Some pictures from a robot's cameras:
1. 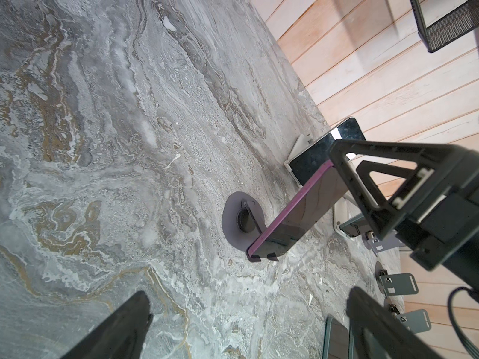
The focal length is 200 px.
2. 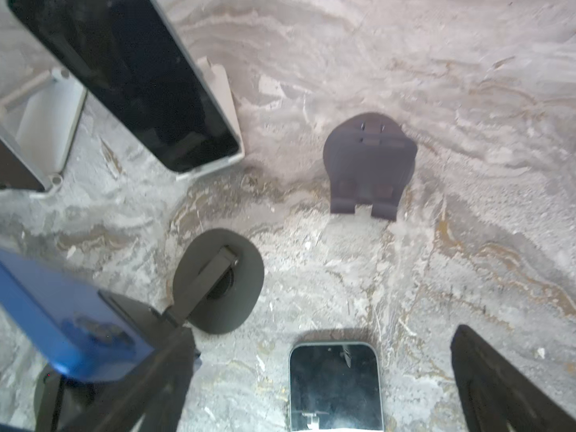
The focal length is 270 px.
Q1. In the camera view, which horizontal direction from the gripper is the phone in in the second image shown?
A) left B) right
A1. A

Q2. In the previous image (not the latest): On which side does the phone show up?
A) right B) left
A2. A

